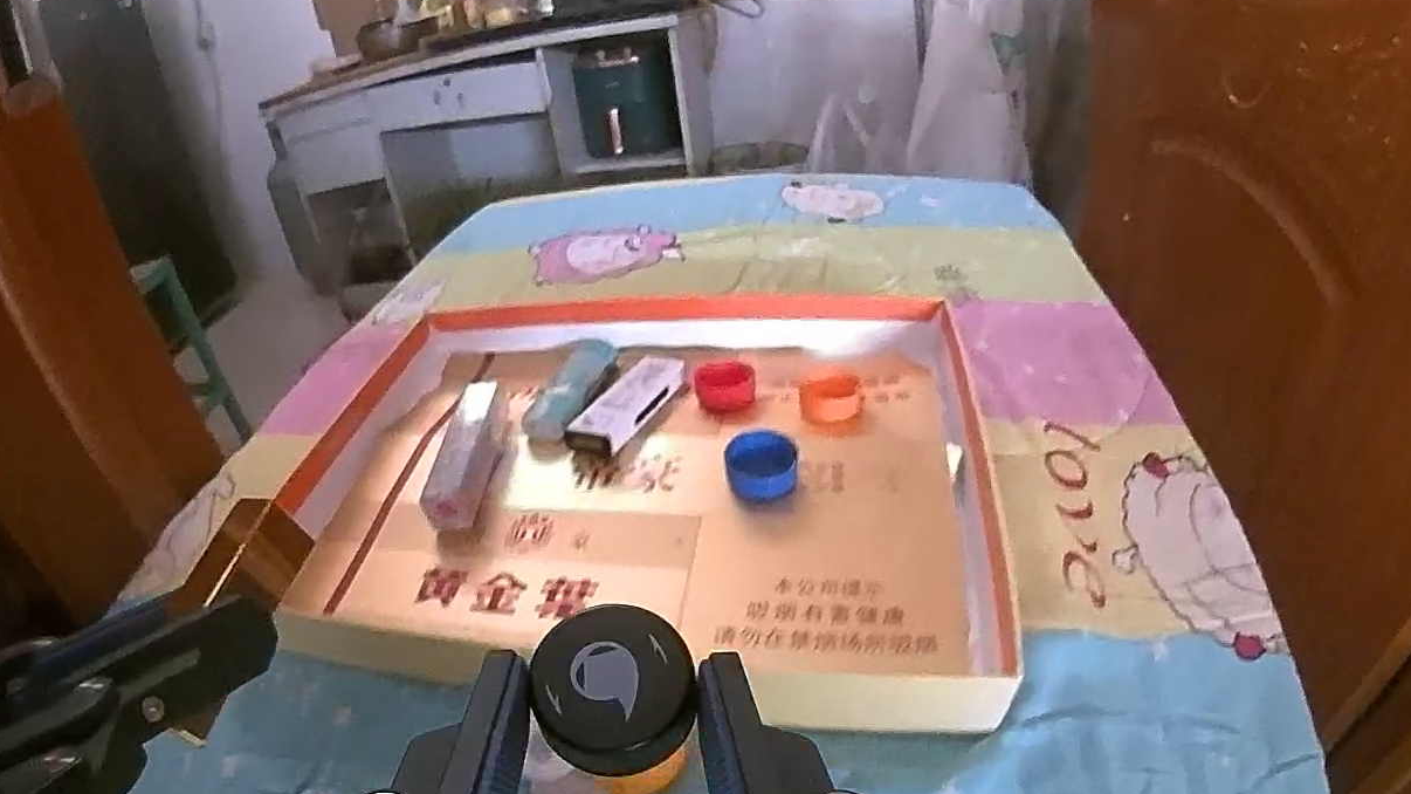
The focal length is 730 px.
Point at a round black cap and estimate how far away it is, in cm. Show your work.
Position in the image: (608, 678)
Edges: (612, 604), (612, 774)
Size in pixels = 774 − 604 = 170 px
Real size ≈ 3.0 cm
Depth = focal length × real size / size in pixels = 730 × 3.0 / 170 = 12.9 cm
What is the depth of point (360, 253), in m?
2.071
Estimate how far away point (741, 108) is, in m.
1.853
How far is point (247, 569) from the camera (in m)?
0.150
